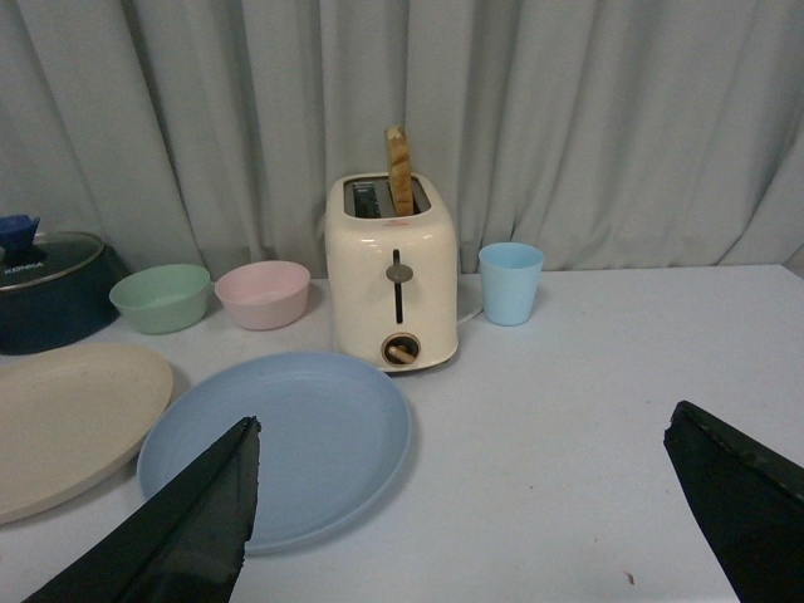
Report the distance the blue plate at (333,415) lies ahead of the fingertips along the gripper's heading.
A. 16.2 centimetres
B. 9.1 centimetres
C. 28.7 centimetres
C.
left or right to line up w/ the blue plate?
A. right
B. left
B.
